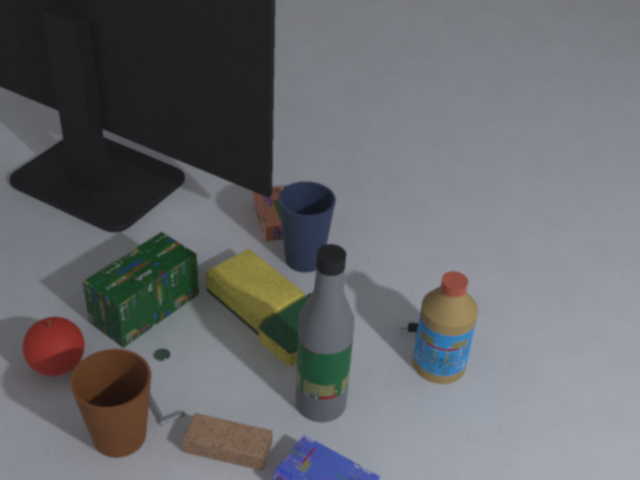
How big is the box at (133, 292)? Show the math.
Real span ≈ 15.5 cm
Edges: (90, 323), (192, 251)
Span in pixels = √((192 − 90)² + (323 − 251)²) = 125 px
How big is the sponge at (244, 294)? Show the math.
Real span ≈ 7.9 cm
Edges: (230, 311), (270, 266)
Span in pixels = √((270 − 230)² + (311 − 266)²) = 60 px
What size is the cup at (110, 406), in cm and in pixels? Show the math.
Real span ≈ 11.6 cm
Edges: (110, 349), (110, 456)
Span in pixels = 456 − 349 = 107 px
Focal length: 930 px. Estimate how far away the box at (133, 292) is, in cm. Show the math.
Depth = focal length × real span / span in pixels = 930 × 15.5 / 125 = 115.3 cm
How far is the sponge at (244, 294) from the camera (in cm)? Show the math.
Depth = focal length × real span / span in pixels = 930 × 7.9 / 60 = 122.5 cm
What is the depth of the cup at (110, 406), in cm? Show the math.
Depth = focal length × real span / span in pixels = 930 × 11.6 / 107 = 100.8 cm
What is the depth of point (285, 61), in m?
1.684
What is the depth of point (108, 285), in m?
1.113
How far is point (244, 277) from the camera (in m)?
1.191
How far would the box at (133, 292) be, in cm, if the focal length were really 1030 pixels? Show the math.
Depth = focal length × real span / span in pixels = 1030 × 15.5 / 125 = 127.7 cm
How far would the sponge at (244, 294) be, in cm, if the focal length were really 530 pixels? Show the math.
Depth = focal length × real span / span in pixels = 530 × 7.9 / 60 = 69.8 cm
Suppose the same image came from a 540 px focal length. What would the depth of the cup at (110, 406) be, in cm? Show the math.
Depth = focal length × real span / span in pixels = 540 × 11.6 / 107 = 58.5 cm
